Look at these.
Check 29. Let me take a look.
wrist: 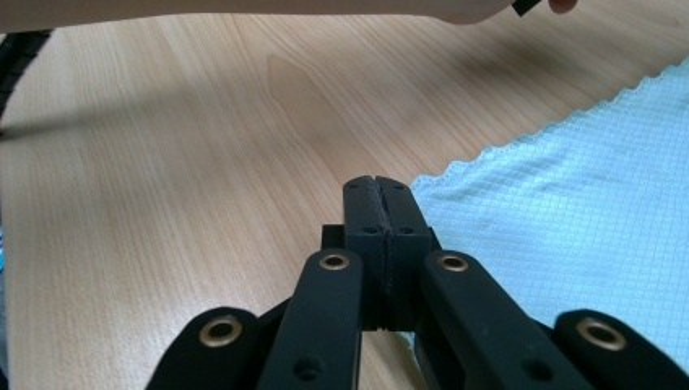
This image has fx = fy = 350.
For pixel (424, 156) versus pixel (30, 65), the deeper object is pixel (30, 65).
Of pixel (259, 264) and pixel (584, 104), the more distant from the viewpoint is pixel (584, 104).
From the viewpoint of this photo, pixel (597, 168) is 15.5 centimetres away.
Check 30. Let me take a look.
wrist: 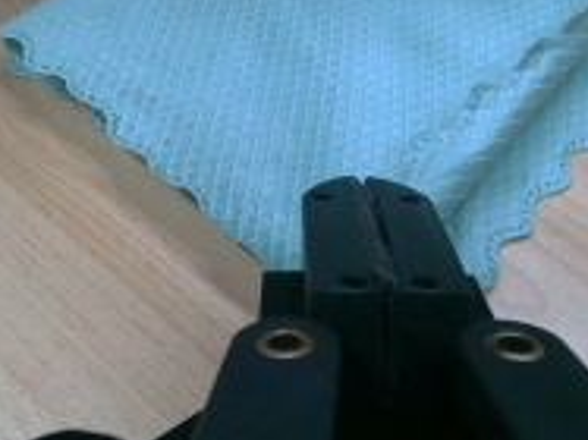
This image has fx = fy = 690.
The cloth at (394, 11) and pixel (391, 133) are 3.8 centimetres apart.
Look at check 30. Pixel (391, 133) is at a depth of 14.1 centimetres.
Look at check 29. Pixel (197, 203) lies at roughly 14.8 centimetres from the camera.
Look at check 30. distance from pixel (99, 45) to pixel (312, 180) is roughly 6.6 centimetres
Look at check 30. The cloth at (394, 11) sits 16.1 centimetres from the camera.
